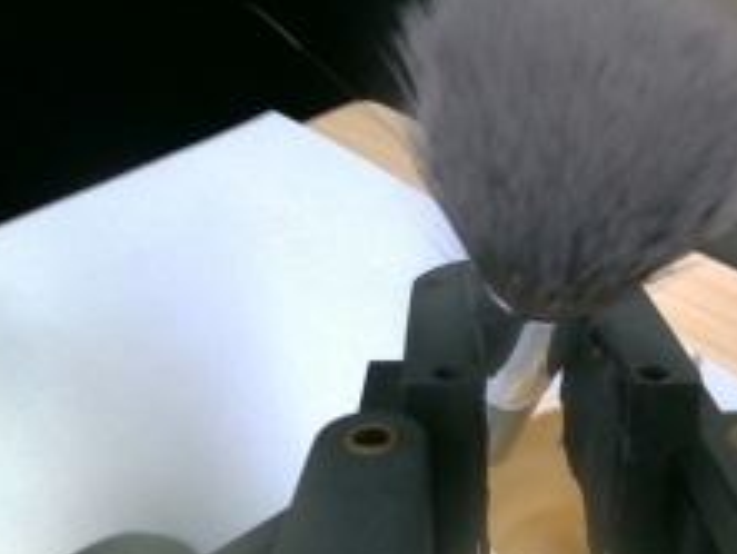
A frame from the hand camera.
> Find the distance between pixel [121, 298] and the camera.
0.494m
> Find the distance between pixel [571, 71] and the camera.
0.071m
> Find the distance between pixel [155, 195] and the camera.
0.596m
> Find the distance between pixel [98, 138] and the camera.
0.958m
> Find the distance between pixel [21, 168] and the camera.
0.917m
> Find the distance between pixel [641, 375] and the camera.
0.075m
